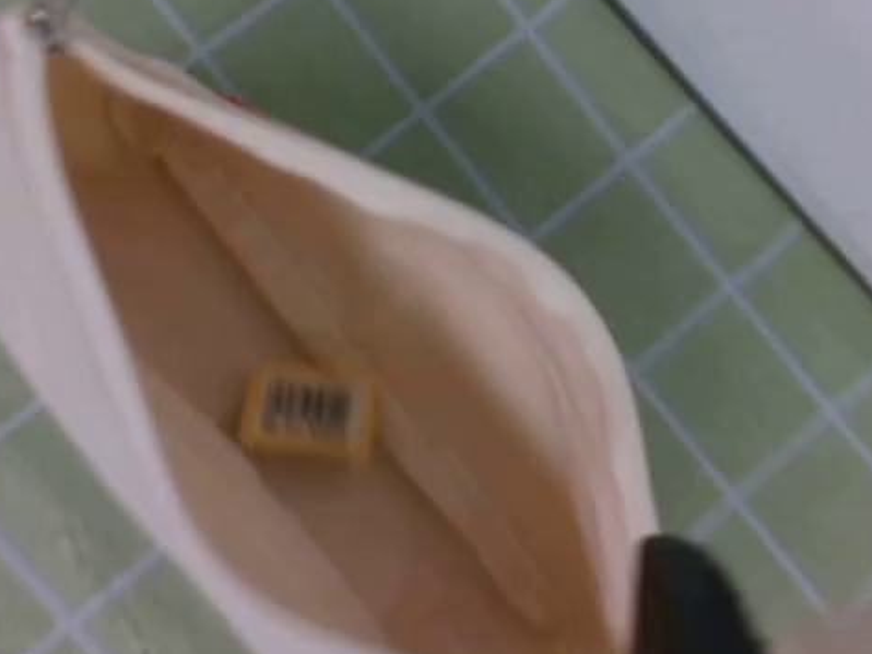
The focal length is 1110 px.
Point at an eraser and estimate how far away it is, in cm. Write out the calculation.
Position in the image: (306, 411)
Endpoints: (242, 406), (376, 418)
Apparent size = √((376 - 242)² + (418 - 406)²) = 135 px
Actual size ≈ 3.6 cm
Depth = focal length · actual size / apparent size = 1110 · 3.6 / 135 = 29.6 cm
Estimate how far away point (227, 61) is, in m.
0.32
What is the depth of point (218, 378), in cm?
29.4
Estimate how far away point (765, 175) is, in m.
0.36
